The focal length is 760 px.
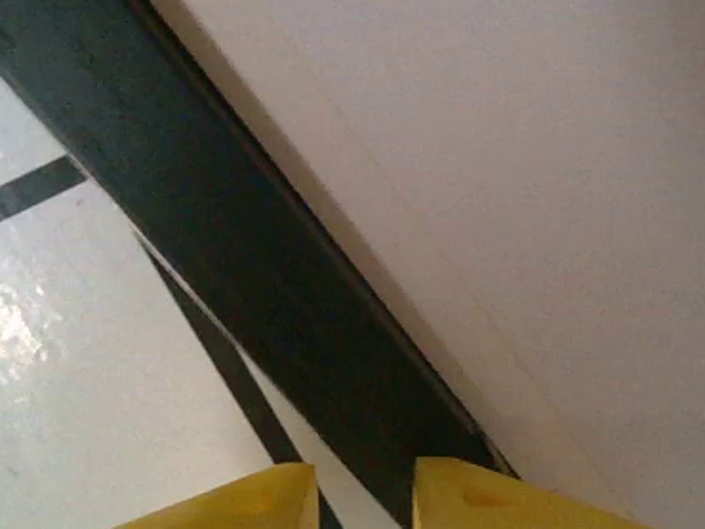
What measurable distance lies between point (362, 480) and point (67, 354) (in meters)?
0.044

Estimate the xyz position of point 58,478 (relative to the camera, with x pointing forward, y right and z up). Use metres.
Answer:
(0.107, -0.042, -0.030)

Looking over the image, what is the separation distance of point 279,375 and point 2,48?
5.1 cm

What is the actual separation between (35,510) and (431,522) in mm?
63

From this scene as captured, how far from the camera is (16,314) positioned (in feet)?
0.319

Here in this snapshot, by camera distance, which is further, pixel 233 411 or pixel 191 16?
pixel 233 411

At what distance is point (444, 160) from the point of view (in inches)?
3.70

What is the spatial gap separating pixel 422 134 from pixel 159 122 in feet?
0.103

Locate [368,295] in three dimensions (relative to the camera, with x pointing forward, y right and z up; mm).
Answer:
(96, 2, -4)

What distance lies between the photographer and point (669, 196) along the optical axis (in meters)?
0.100

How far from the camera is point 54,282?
96 millimetres

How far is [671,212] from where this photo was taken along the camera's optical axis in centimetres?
10.1

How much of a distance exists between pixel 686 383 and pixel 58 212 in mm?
91

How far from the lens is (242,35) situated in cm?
8.6

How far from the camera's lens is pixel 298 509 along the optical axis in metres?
0.078

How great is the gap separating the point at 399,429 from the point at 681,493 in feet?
0.168

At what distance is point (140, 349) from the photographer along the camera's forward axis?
0.329 feet

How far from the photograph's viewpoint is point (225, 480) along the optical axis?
0.111 metres

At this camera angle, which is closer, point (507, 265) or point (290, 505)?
point (290, 505)

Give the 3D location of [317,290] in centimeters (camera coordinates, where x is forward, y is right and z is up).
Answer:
(9.4, -0.4, -0.3)
